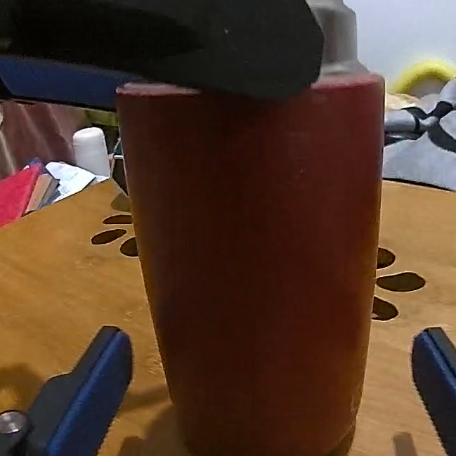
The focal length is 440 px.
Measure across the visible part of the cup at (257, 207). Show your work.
Actual size ≈ 5.5 cm
Endpoints: (131, 207), (380, 207)
Size in the image = 380 - 131 = 249 px
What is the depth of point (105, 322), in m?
0.188
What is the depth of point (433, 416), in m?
0.093
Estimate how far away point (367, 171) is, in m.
0.089
